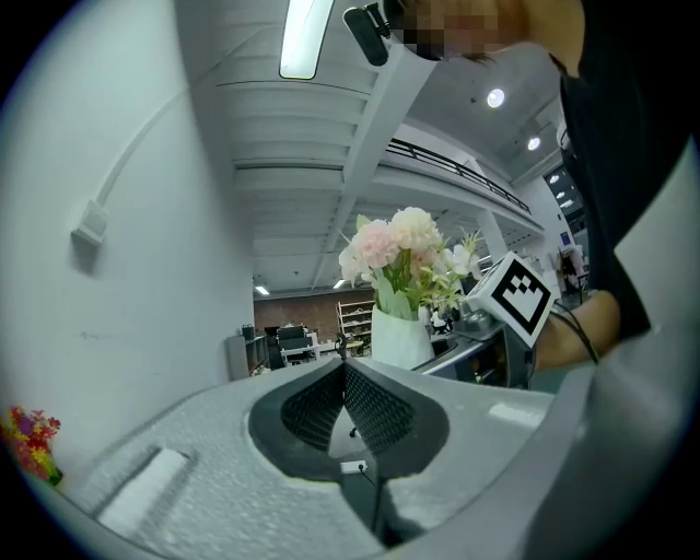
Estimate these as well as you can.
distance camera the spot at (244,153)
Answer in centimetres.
That's 106.4 cm.
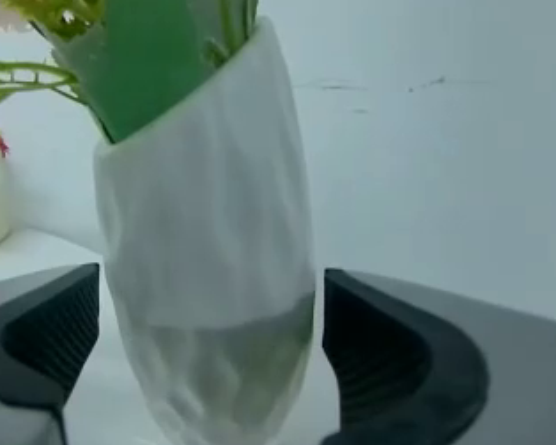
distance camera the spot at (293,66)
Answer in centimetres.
That's 22.1 cm.
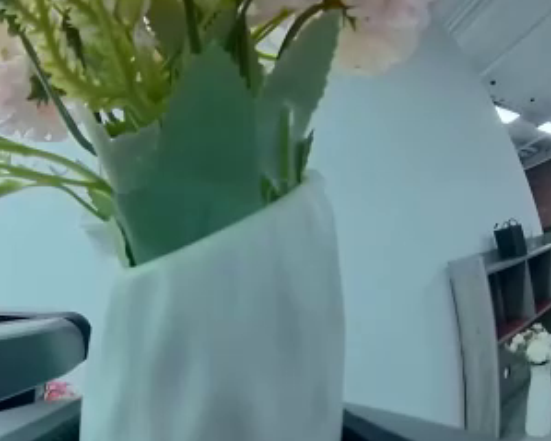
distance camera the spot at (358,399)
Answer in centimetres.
That's 68.0 cm.
